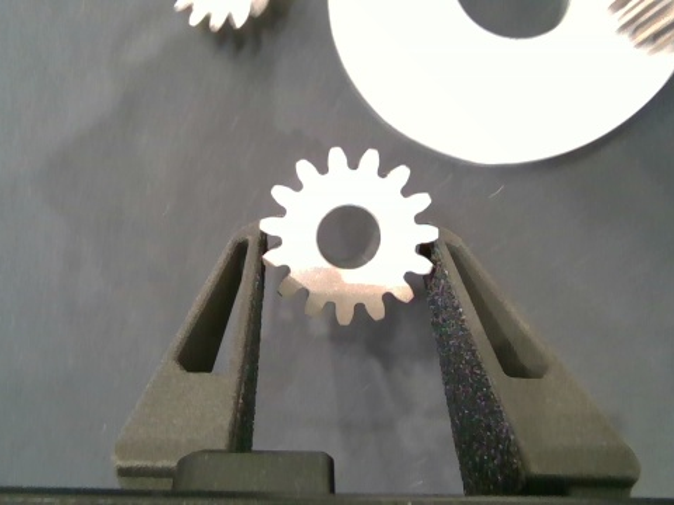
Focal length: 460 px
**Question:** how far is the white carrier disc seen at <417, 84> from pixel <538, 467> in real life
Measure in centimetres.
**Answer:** 15.4 centimetres

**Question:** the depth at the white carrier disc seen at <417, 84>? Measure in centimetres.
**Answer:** 18.4 centimetres

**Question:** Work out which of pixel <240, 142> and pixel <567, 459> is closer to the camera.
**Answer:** Pixel <567, 459>

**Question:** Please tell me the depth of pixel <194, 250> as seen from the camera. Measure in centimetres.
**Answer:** 18.6 centimetres

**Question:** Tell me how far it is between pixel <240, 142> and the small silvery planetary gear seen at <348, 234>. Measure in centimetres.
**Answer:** 5.9 centimetres

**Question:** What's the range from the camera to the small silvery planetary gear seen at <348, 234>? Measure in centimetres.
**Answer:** 18.8 centimetres

